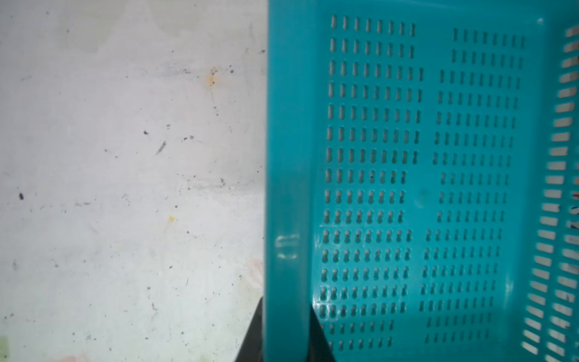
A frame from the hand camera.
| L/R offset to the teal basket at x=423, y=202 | right by 0.108 meters |
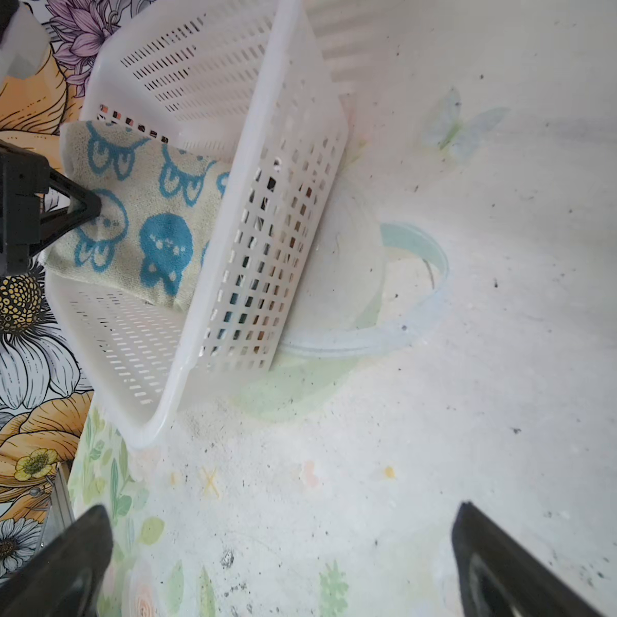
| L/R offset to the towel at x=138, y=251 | left by 0.115 meters |
